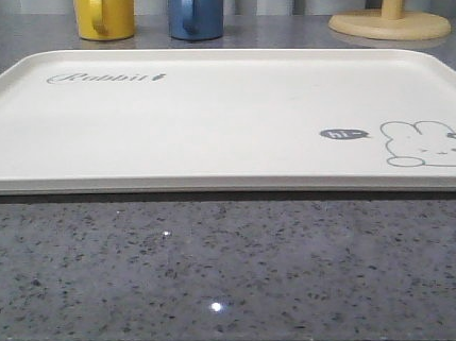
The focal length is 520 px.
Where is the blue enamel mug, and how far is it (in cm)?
(196, 2), 59.3 cm
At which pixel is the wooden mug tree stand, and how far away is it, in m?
(392, 21), 0.667 m
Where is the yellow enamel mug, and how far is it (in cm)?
(105, 3), 59.0 cm
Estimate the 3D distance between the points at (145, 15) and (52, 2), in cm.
13.6
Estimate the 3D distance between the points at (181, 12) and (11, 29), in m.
0.40
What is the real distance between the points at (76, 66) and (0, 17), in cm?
42.9
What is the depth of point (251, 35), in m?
0.85
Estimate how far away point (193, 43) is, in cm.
61.5
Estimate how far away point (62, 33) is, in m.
0.79
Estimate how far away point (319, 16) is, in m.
0.79
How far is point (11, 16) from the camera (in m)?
0.84
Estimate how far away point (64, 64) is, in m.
0.50
